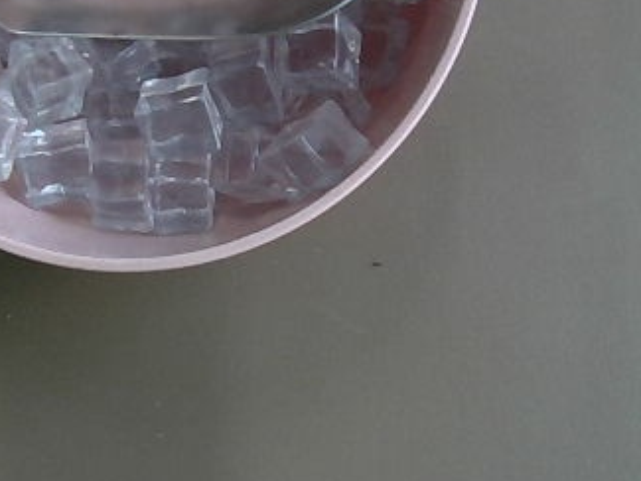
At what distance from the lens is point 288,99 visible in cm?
29.1

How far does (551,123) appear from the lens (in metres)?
0.355

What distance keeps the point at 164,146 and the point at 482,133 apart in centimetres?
12.6

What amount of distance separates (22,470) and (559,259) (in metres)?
0.221

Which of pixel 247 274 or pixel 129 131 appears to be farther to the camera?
pixel 247 274

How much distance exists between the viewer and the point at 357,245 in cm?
35.2

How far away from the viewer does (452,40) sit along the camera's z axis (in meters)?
0.258

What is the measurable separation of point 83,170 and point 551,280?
0.579 feet

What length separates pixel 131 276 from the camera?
0.351 meters

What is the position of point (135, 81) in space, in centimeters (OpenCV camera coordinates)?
(-6.0, -5.1, 29.6)

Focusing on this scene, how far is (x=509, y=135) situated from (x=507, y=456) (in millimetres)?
122

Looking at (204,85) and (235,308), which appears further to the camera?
(235,308)

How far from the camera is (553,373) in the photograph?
1.137 feet

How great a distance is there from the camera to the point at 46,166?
30.1 cm

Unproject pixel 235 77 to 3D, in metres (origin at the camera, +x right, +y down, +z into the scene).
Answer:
(-0.027, -0.051, 0.290)

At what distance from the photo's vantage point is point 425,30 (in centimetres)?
29.4

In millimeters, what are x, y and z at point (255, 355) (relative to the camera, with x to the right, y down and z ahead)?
(-25, 44, 348)

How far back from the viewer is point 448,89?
1.171 feet

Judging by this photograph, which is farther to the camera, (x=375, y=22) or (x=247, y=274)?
(x=247, y=274)

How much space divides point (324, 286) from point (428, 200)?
0.052 m

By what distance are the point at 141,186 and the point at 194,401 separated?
92 mm
